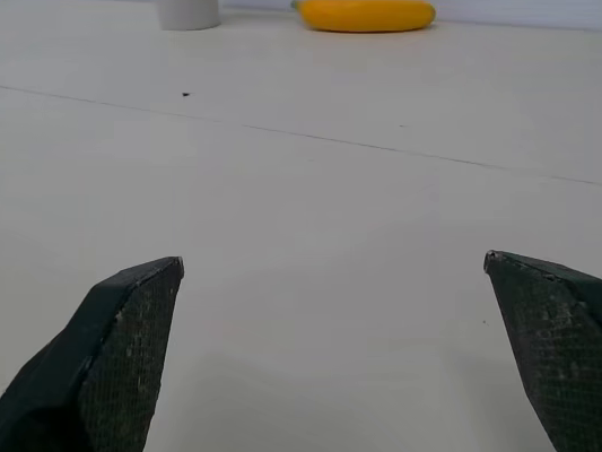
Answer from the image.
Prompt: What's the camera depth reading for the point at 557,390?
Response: approximately 7.6 cm

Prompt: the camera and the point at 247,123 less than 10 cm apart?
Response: no

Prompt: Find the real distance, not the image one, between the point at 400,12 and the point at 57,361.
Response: approximately 54.7 cm

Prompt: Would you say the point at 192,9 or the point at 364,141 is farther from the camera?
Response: the point at 192,9

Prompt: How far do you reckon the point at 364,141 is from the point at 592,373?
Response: approximately 23.6 cm

